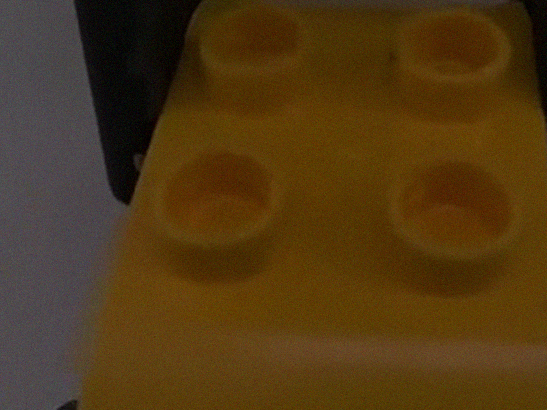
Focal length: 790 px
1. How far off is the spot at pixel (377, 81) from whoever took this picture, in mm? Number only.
70
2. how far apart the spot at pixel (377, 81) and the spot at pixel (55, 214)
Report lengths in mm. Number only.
85
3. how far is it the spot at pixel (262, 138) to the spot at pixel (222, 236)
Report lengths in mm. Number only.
12
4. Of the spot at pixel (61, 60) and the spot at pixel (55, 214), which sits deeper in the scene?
spot at pixel (61, 60)
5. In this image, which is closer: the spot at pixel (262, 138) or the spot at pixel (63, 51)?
spot at pixel (262, 138)
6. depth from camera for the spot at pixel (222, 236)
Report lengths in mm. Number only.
59
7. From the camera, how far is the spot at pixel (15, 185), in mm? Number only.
145
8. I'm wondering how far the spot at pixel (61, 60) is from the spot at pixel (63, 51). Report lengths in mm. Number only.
3
